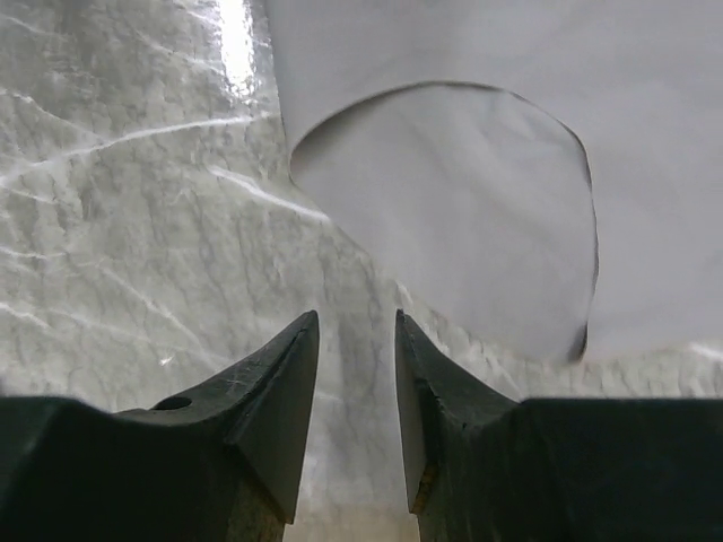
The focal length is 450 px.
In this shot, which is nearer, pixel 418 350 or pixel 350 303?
pixel 418 350

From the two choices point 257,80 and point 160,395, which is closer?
point 257,80

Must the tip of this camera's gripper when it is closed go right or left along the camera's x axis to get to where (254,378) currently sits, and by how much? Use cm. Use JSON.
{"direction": "left", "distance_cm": 1.8}

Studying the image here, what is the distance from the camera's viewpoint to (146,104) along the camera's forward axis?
6.36 inches

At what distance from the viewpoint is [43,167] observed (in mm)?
167

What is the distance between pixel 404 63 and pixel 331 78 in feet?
0.09

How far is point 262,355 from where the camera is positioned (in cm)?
10.6

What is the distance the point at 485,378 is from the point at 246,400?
0.14 metres

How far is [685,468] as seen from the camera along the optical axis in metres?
0.03

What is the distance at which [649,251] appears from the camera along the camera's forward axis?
178 millimetres

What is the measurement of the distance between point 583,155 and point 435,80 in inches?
2.49

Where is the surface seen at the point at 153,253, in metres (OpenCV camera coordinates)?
(-0.087, -0.006, 0.176)

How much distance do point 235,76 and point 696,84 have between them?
16.9cm

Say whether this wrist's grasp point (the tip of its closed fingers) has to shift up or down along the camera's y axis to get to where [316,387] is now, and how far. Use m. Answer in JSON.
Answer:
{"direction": "down", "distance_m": 0.033}

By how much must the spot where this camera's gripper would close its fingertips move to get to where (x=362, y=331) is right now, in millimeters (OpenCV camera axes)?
(2, 8, 36)

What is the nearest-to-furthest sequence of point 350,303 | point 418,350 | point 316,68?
point 418,350 → point 316,68 → point 350,303

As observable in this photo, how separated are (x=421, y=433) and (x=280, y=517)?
0.04 meters

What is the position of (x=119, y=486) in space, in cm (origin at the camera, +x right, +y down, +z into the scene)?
(-2.4, 2.1, 4.3)

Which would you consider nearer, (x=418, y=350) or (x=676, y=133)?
(x=418, y=350)

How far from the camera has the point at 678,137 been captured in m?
0.17

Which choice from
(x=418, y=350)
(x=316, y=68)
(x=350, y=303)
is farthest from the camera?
(x=350, y=303)

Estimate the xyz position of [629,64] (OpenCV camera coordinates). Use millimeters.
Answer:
(94, -74, 159)

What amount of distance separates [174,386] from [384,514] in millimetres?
114

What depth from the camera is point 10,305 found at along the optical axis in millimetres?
181

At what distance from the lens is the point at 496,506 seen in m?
0.04

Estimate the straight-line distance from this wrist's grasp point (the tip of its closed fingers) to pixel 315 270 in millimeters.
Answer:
38

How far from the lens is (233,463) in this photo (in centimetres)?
6.5
